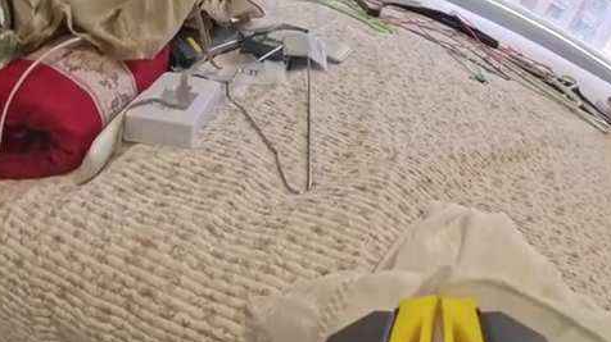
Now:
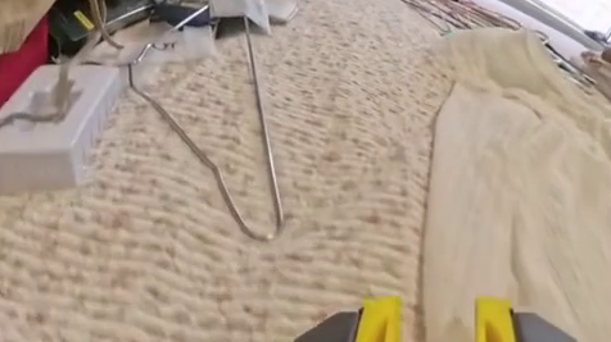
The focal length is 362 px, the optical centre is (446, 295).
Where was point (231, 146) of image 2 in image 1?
[287, 141]
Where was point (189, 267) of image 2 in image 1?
[251, 197]
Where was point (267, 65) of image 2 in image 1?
[320, 93]
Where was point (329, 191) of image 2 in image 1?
[341, 173]
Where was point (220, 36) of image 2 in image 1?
[289, 69]
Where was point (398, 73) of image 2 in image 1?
[417, 106]
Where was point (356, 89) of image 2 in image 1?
[379, 114]
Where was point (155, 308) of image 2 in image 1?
[230, 210]
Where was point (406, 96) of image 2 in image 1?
[418, 123]
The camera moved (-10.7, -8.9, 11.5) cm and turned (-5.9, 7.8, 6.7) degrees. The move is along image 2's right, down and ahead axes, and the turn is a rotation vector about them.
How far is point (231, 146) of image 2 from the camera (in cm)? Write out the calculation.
Same point in image 1: (287, 141)
Lens distortion: too large to triangulate
Depth ≈ 22.8 cm
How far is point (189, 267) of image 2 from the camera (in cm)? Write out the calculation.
Same point in image 1: (251, 197)
Lens distortion: too large to triangulate
Depth ≈ 17.0 cm
